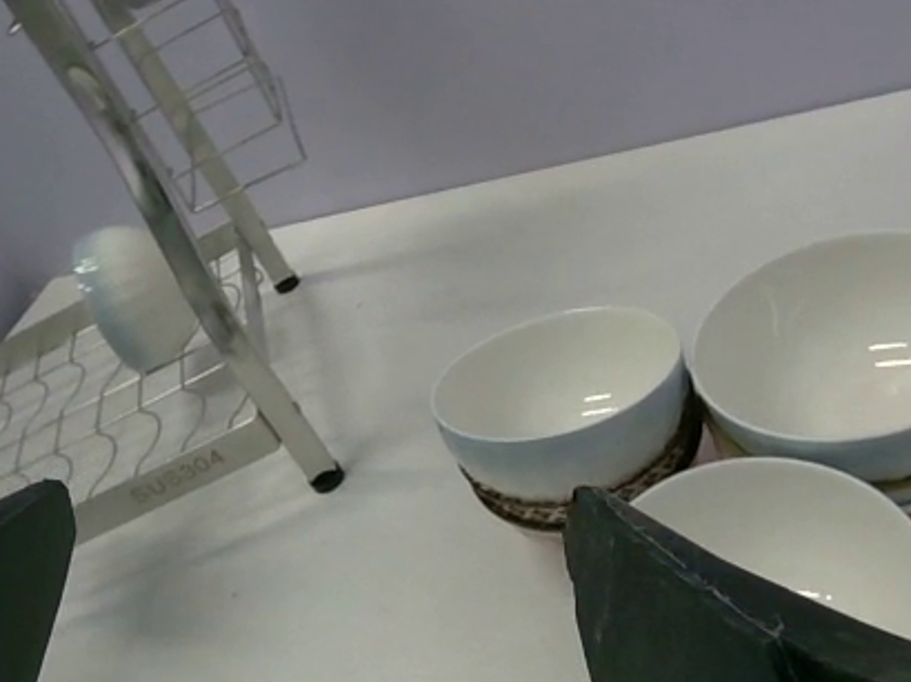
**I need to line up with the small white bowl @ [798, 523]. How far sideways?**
Right by 17.6 centimetres.

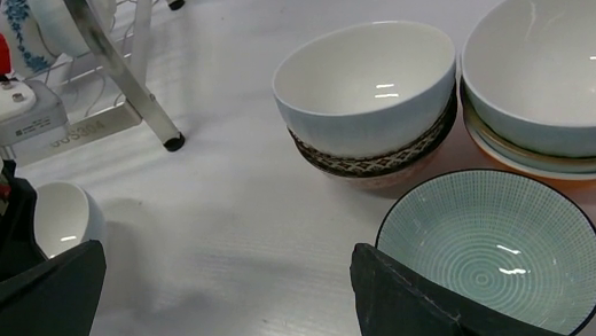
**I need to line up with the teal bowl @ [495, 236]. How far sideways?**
Right by 16.2 centimetres.

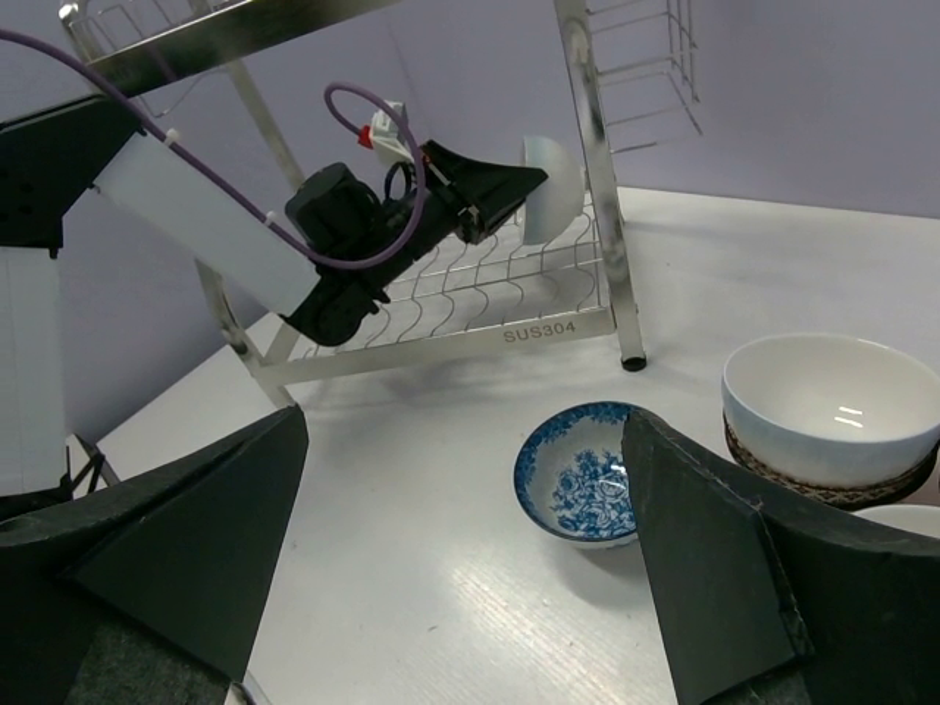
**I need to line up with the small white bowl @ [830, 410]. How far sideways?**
Right by 22.8 centimetres.

